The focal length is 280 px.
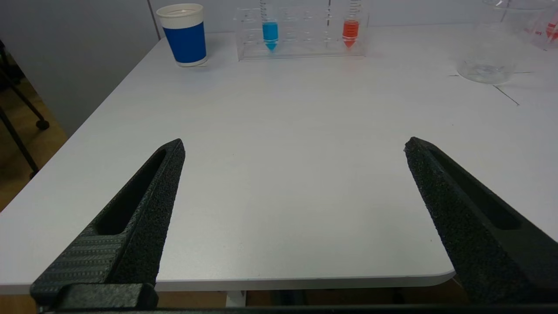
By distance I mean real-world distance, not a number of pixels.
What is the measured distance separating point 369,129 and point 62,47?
83.9 cm

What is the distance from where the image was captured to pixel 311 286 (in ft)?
0.69

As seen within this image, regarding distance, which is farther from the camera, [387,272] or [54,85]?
[54,85]

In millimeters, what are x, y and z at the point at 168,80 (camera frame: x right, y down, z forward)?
(-184, -128, 480)

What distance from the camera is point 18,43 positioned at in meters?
0.75

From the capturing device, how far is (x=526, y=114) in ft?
1.14

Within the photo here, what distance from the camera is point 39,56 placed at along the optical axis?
2.528 feet

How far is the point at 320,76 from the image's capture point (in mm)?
459

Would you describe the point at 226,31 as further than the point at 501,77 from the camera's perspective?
Yes

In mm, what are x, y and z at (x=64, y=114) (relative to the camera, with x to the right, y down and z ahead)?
(-695, -134, 913)

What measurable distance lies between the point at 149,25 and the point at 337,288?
719 mm

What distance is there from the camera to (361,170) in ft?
0.95

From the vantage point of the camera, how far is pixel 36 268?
0.22 meters

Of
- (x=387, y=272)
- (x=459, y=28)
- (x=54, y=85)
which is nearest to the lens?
(x=387, y=272)

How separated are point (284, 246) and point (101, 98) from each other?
0.87 m

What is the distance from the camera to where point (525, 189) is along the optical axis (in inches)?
10.21

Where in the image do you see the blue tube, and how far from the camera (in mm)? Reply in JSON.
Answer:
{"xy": [270, 35], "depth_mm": 513}

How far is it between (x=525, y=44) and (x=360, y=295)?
0.41 meters
